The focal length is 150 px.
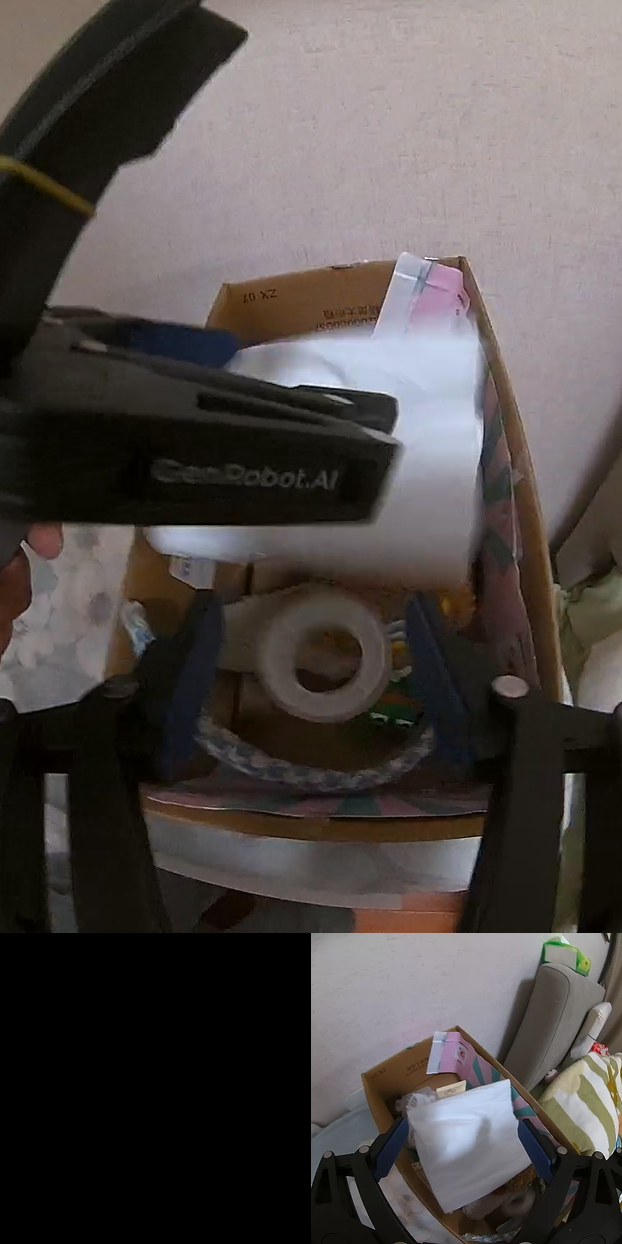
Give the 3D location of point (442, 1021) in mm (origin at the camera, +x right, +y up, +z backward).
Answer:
(-43, 119, -242)

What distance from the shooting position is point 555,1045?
32.8 cm

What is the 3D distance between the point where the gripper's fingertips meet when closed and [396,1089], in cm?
15.9

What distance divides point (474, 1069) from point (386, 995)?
0.165 metres

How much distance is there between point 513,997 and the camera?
0.989 ft

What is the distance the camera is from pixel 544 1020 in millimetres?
254

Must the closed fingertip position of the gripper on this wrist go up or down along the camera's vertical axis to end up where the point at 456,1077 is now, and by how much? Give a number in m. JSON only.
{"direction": "up", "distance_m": 0.050}

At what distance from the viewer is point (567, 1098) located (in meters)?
0.394

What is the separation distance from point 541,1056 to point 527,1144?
0.310m

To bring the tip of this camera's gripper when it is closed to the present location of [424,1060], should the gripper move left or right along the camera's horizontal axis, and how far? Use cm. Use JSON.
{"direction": "left", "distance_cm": 6.3}

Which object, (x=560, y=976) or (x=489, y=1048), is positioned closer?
(x=560, y=976)

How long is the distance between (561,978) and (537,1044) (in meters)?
0.167

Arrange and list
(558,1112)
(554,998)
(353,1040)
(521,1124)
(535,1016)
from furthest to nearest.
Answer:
(558,1112) → (535,1016) → (554,998) → (353,1040) → (521,1124)

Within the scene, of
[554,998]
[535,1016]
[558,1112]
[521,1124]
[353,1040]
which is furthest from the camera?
[558,1112]

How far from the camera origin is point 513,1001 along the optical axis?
310mm

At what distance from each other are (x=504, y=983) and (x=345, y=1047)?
0.322m

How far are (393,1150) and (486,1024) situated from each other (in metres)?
0.325

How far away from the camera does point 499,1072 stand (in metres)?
0.180

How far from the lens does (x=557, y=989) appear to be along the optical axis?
0.196 m

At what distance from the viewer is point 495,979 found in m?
0.230

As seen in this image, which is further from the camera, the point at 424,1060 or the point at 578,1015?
the point at 578,1015

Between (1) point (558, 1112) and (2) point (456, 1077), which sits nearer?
(2) point (456, 1077)

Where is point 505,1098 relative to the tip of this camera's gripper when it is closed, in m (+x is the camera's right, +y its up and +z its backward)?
(0.050, 0.019, -0.037)

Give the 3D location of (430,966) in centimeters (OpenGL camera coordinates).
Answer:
(-4.9, 16.7, -14.6)

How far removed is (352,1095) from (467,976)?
0.294 meters

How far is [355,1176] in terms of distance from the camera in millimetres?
46

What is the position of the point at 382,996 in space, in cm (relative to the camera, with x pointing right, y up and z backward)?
(-10.8, 11.9, -13.9)
